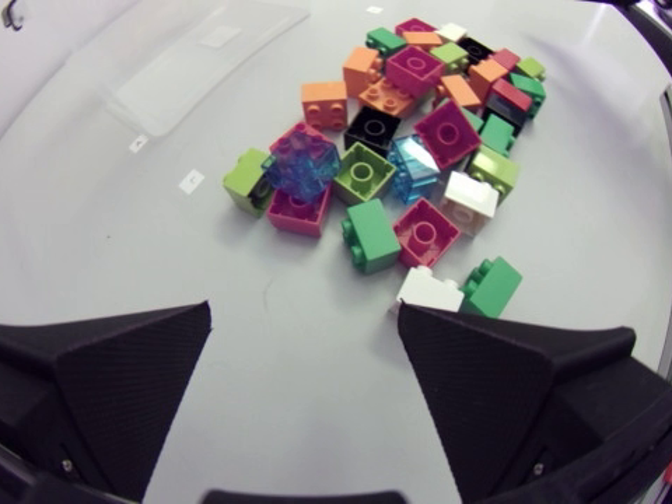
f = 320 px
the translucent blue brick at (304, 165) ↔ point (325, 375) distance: 0.12 meters.
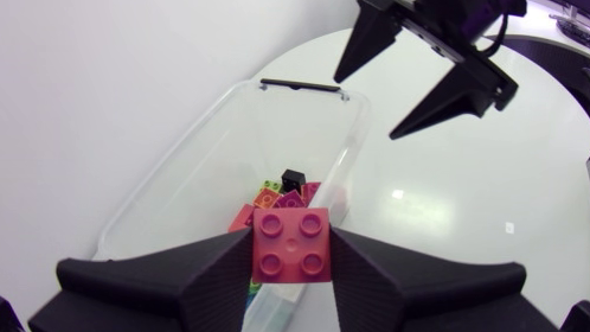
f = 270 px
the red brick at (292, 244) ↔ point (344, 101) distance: 0.23 meters.
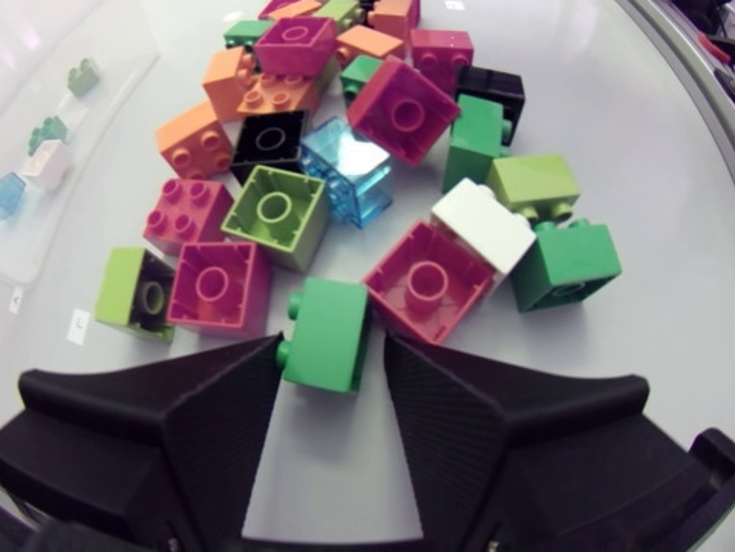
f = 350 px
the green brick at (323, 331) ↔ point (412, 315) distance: 0.03 meters.
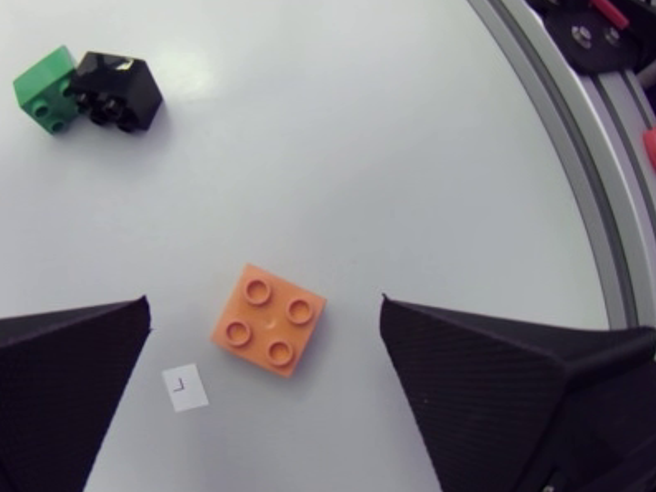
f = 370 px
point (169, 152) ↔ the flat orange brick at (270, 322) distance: 0.09 meters.
